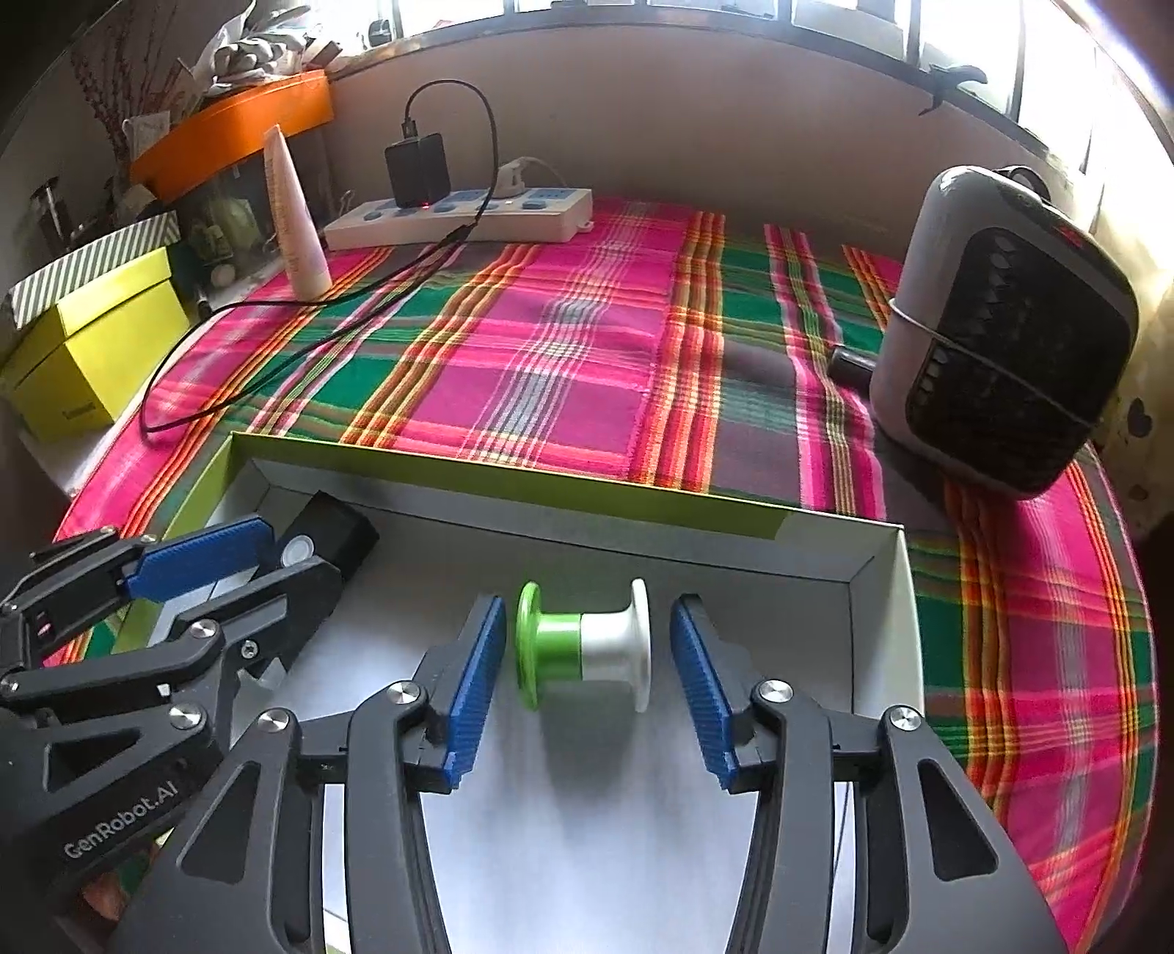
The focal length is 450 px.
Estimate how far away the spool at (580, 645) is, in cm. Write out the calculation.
Real size ≈ 3.0 cm
Edge pixels: (515, 645), (650, 645)
Size in the image = 650 - 515 = 135 px
Distance from the camera = focal length × real size / size in the image = 450 × 3.0 / 135 = 10.0 cm
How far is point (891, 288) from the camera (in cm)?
27.3
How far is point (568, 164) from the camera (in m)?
0.375
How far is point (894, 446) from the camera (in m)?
0.168
